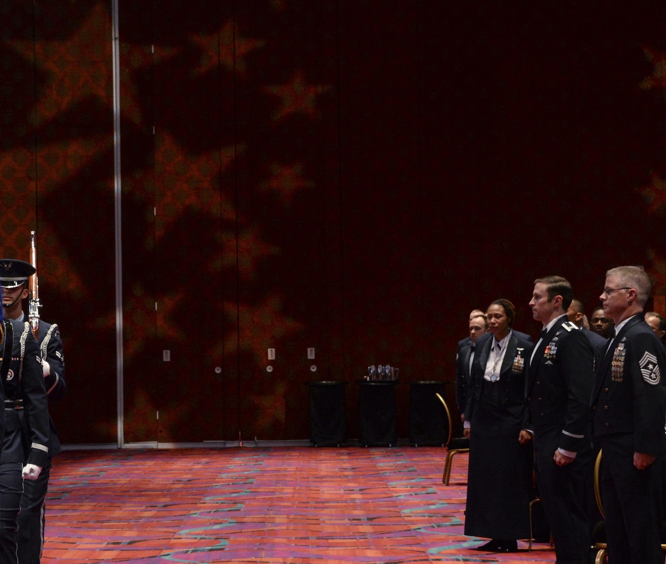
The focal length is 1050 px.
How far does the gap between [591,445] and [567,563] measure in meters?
0.77

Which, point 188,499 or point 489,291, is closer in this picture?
point 188,499

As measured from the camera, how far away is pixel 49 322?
47.4ft

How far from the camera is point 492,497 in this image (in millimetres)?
7265

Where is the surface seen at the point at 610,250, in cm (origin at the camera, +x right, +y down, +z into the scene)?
(380, -43, 1437)

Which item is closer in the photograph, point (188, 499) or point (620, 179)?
point (188, 499)

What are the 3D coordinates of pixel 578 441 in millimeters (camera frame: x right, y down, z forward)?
(1327, 865, 5686)

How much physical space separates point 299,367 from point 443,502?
5.28m

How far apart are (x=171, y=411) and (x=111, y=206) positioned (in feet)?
9.56

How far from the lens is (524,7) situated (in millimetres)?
14609

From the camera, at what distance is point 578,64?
14.5 meters

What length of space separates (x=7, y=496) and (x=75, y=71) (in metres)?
10.6

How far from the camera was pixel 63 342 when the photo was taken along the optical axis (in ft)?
48.7

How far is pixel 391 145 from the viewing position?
14637 millimetres

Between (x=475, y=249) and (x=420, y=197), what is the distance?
1054mm

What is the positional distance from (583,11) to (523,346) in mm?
8722

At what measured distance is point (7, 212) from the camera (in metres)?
14.5

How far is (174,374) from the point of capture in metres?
14.4

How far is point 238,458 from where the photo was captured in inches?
520

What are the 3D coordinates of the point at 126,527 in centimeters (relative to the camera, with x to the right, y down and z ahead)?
(-163, 194, 841)
